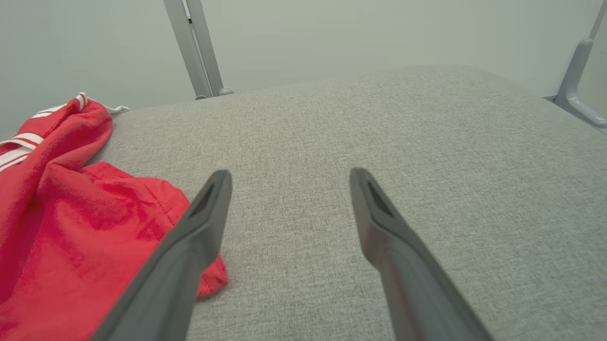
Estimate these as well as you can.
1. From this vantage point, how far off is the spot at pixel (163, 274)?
Estimated at 6.4cm.
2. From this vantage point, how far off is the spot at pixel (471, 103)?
Estimated at 32.6cm.
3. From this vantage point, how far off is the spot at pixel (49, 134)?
Estimated at 24.9cm.
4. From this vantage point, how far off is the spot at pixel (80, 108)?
Estimated at 30.9cm.
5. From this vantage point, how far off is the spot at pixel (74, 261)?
Estimated at 18.8cm.
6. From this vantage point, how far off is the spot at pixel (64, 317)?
Estimated at 15.9cm.
